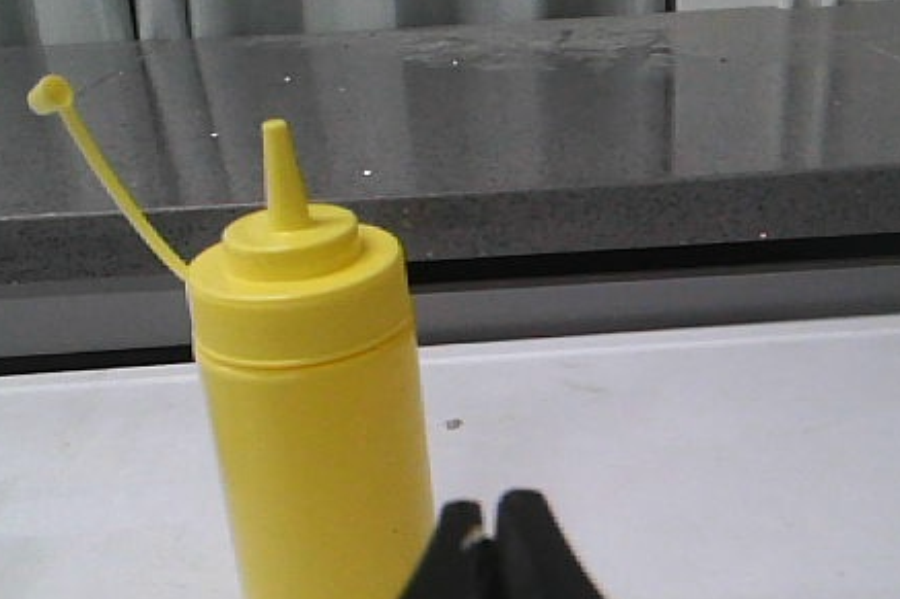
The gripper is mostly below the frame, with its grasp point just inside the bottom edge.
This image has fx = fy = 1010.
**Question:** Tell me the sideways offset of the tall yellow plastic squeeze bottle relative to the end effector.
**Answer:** Estimate: 2.1 inches to the left.

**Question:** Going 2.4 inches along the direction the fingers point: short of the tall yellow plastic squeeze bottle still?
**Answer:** yes

